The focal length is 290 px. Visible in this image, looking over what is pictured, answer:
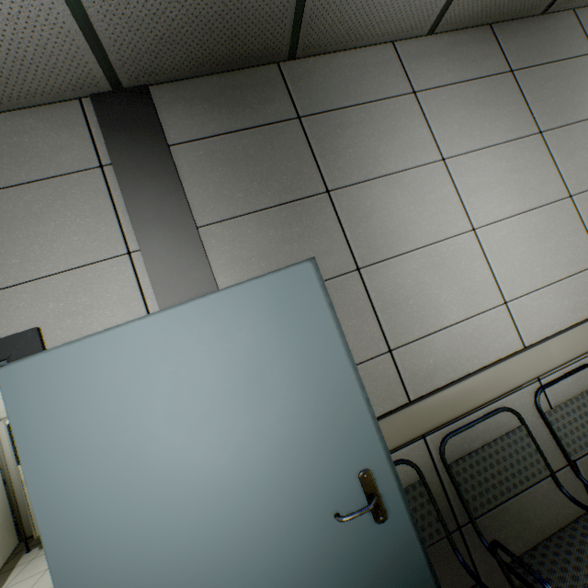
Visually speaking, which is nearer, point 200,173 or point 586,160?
point 200,173

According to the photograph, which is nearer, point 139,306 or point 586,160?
point 139,306

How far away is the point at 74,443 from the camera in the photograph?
123 cm

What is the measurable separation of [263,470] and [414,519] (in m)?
0.75

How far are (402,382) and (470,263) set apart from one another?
2.78 ft

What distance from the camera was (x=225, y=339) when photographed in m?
1.33

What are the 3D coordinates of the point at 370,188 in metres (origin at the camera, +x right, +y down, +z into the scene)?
(0.46, -0.63, 1.76)

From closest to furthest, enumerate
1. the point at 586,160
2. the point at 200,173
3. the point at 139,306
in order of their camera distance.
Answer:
the point at 139,306 < the point at 200,173 < the point at 586,160

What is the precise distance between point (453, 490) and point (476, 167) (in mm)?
1924

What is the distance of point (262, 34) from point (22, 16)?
3.38ft

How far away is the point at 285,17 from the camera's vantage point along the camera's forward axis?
1.53 m

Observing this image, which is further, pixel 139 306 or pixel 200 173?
pixel 200 173

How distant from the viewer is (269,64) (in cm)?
178

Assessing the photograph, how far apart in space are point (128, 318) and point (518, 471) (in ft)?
7.04

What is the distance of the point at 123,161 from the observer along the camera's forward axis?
152 centimetres

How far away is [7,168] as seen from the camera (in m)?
1.46

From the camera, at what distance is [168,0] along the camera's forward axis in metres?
1.27

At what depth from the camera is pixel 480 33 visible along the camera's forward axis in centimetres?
209

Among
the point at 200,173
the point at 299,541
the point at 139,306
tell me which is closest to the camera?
the point at 299,541

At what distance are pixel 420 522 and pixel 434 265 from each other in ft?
4.39

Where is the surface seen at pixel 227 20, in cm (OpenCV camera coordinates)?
(-33, -134, 144)

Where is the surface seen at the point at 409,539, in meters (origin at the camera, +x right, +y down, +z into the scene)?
(0.50, 1.07, 1.28)

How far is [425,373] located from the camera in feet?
5.39
